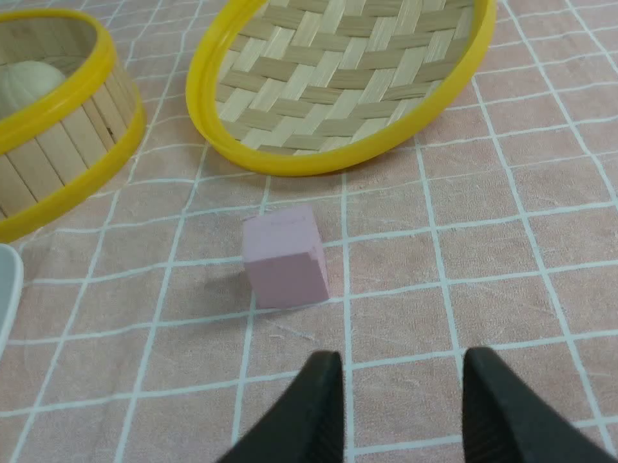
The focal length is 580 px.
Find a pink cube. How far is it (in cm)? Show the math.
Pixel: (284, 256)
Edge pixels: (274, 210), (293, 307)
Apparent span = √((293 − 274)² + (307 − 210)²) = 99 px
Physical span ≈ 4.8 cm
Distance from the camera = focal length × physical span / apparent span = 580 × 4.8 / 99 = 28.1 cm
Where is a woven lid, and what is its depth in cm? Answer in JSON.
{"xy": [338, 78], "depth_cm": 41.2}
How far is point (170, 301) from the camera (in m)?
0.302
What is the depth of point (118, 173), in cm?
39.6
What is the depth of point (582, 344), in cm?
24.8
